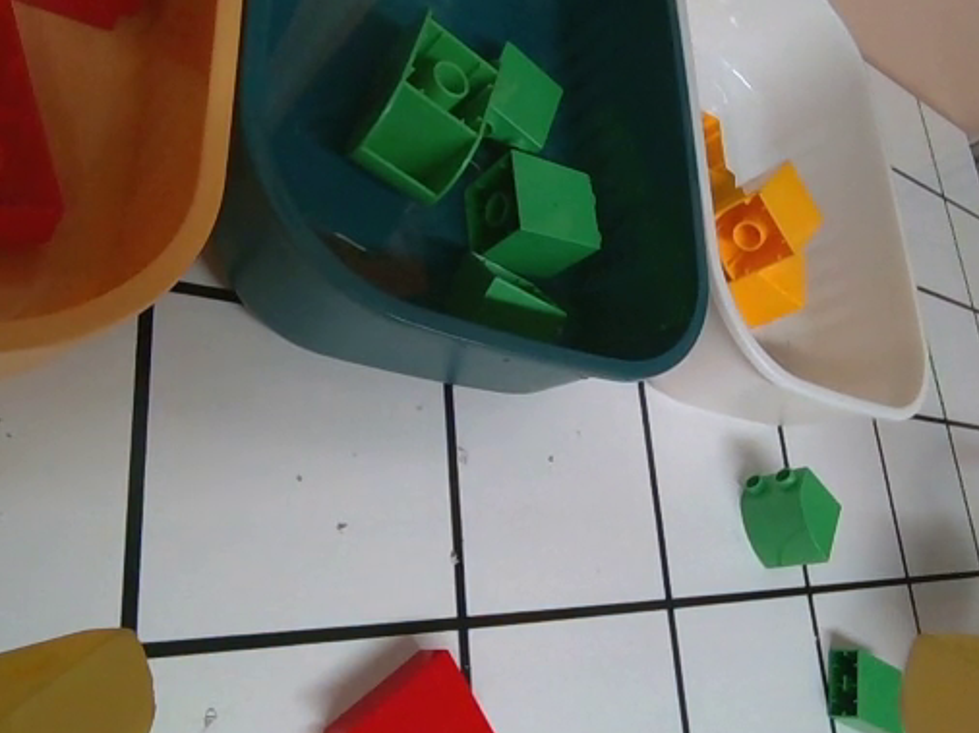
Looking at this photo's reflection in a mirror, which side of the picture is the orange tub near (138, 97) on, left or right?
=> right
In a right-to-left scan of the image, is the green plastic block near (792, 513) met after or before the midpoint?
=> before
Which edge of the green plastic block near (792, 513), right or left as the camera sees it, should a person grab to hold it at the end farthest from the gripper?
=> right
